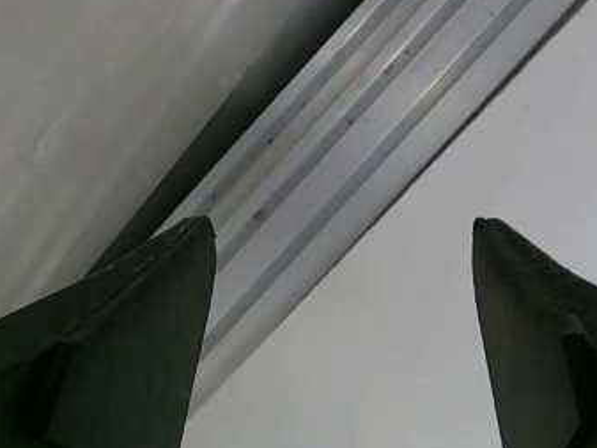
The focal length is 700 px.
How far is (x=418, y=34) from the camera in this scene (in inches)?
16.47

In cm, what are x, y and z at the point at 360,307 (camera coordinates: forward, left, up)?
(41.0, -3.7, -4.8)

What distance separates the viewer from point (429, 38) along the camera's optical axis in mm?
419

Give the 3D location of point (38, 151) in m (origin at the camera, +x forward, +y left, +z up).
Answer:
(0.345, 0.125, 0.036)

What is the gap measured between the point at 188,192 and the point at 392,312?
0.182 meters

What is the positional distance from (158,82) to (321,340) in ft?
0.574

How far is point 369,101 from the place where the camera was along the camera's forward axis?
42.6 centimetres

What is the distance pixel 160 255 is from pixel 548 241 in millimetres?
310

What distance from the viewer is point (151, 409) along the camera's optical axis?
0.376ft

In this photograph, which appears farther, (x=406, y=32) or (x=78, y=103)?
(x=406, y=32)

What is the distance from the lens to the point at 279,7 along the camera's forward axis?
43.6 centimetres

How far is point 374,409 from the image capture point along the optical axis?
408 millimetres

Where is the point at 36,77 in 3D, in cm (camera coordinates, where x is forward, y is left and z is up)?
(29.7, 11.0, 6.2)

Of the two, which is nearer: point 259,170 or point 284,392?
point 284,392

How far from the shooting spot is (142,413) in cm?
11.0

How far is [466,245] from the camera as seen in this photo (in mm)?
395

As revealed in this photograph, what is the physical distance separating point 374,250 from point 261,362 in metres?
0.095

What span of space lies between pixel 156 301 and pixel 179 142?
1.214 feet

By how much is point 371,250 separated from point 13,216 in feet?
0.640

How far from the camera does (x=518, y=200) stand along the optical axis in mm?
388

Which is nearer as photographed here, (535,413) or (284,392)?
(535,413)

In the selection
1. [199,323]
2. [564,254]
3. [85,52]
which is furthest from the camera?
[564,254]

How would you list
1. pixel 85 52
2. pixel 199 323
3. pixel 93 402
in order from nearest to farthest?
pixel 93 402 < pixel 199 323 < pixel 85 52
